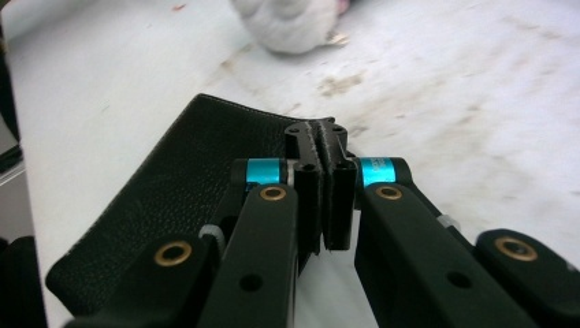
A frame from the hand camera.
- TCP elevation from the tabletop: 0.7 inches
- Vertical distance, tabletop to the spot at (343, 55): 0.0 inches
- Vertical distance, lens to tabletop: 4.6 inches
